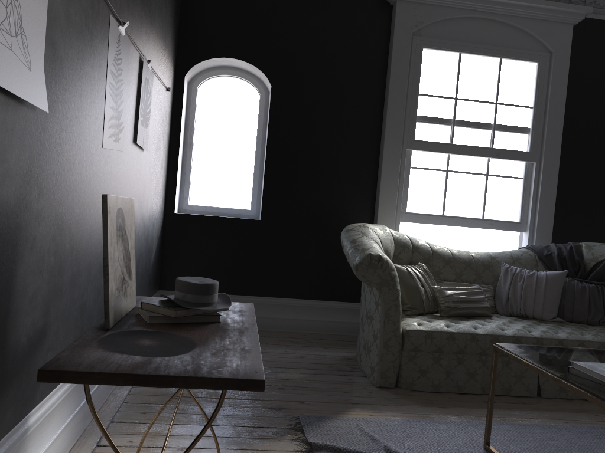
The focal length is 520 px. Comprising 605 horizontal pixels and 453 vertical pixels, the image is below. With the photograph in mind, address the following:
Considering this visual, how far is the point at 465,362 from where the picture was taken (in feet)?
12.1

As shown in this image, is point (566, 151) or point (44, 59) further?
point (566, 151)

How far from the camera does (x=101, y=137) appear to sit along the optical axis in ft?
8.60

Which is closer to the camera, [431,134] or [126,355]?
[126,355]

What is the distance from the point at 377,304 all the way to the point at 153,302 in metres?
2.08

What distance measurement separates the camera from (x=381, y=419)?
3.03 metres

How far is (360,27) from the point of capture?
5.17 metres

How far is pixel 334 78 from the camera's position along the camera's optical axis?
5.16m

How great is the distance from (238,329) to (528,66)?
472 cm

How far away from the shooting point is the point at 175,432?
8.66ft

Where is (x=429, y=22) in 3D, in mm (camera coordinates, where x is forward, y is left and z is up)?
(5107, -1236, 2092)

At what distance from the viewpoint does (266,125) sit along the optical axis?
5402 mm

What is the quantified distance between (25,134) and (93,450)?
1485 mm

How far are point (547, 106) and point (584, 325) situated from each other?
2.32 meters

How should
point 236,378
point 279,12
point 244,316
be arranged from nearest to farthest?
point 236,378 → point 244,316 → point 279,12

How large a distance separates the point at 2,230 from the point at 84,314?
106 cm

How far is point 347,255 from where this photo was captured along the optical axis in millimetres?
3820

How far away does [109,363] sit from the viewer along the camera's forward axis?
53.6 inches

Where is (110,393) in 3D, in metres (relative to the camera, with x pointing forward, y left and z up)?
(3.10, 1.14, -0.93)

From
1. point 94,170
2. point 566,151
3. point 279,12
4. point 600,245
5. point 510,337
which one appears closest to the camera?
point 94,170

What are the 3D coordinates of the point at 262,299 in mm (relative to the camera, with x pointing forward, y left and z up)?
(5163, 393, -622)

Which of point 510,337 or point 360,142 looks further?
point 360,142

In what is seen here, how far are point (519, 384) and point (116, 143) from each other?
10.2ft
